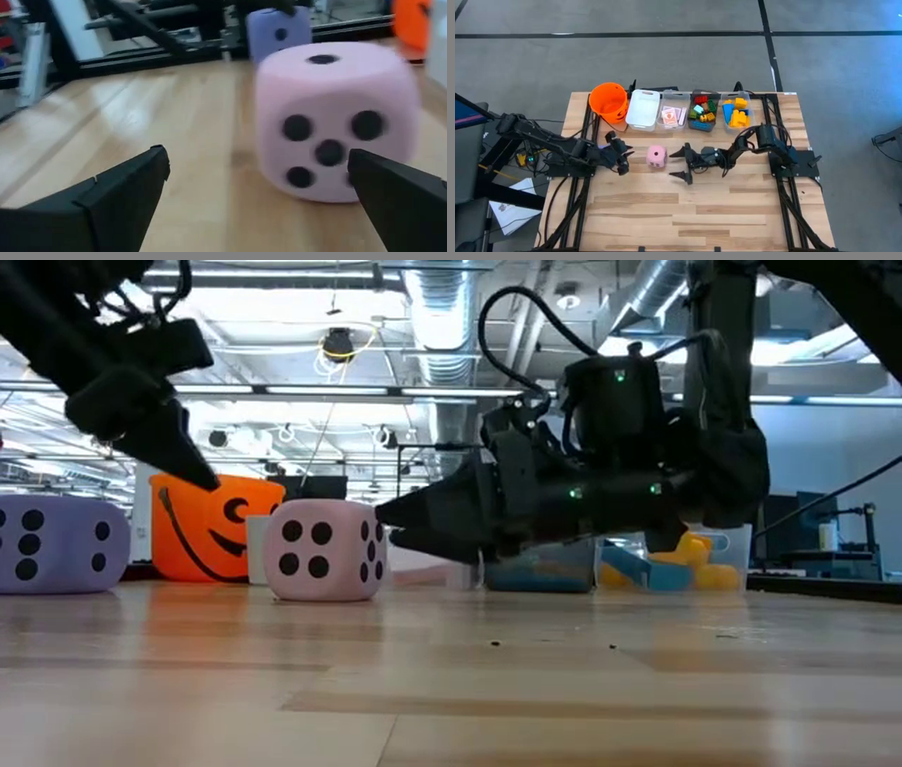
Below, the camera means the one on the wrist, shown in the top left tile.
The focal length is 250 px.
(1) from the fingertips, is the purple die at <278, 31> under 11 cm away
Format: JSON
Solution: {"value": false}
